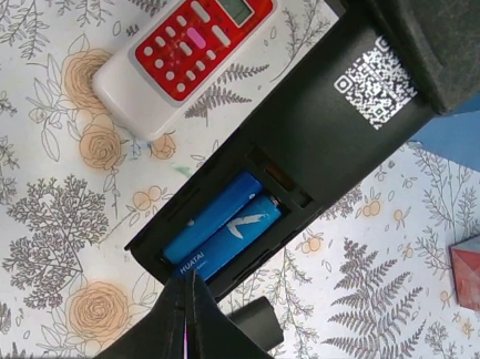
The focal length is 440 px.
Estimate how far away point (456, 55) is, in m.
0.107
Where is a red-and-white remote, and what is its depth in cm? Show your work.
Location: (147, 84)
Edge pixels: (158, 15), (217, 75)
Span in pixels = sqrt((217 - 158)^2 + (75 - 15)^2) = 84 px
True span: about 5.0 cm
Depth = focal length * true span / span in pixels = 440 * 5.0 / 84 = 26.2 cm
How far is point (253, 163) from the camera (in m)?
0.126
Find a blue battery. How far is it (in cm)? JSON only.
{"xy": [243, 187], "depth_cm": 12.9}
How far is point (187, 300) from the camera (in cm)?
11.6
